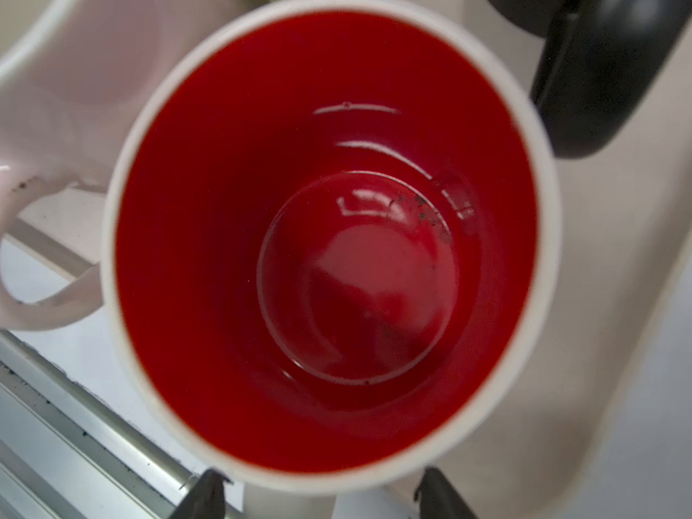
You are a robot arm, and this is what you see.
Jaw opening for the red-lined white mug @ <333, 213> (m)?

0.083 meters

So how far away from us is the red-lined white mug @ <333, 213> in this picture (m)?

0.132 meters

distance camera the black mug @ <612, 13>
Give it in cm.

5.8 centimeters

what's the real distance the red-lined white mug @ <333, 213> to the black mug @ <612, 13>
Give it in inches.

3.4 inches

